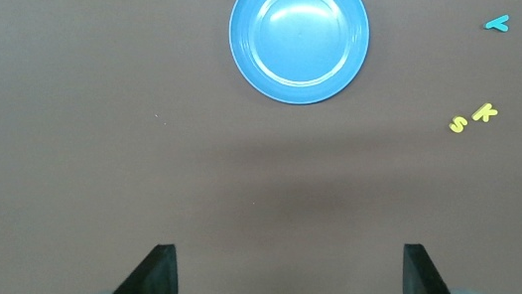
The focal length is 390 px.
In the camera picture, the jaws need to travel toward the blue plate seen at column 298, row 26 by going up.
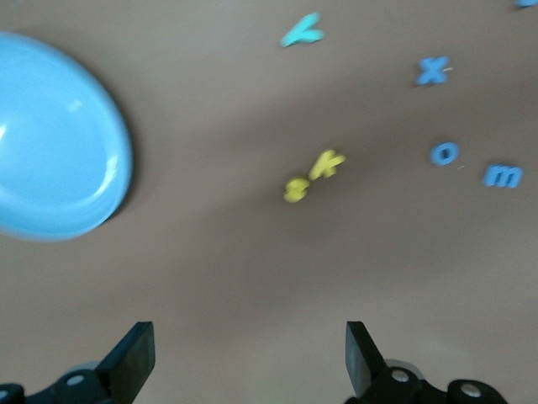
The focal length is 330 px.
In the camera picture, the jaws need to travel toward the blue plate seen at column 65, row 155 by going up.
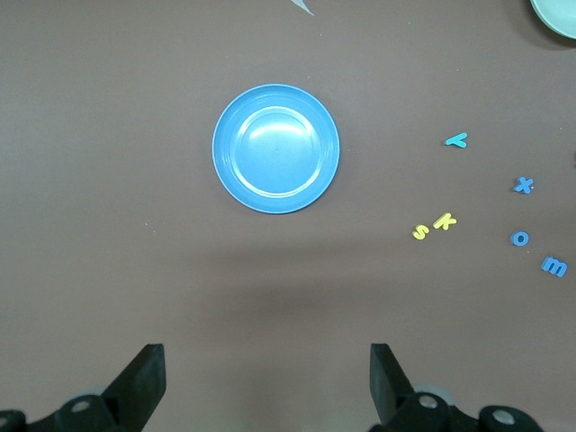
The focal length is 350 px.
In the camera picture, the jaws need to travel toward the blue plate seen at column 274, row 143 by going up.
